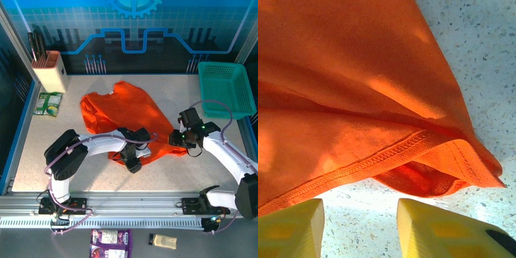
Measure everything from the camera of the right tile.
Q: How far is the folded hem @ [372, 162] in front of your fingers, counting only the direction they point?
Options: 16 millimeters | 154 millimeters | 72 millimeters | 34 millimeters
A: 72 millimeters
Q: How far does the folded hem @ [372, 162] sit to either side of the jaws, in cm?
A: Right by 1.1 centimeters.
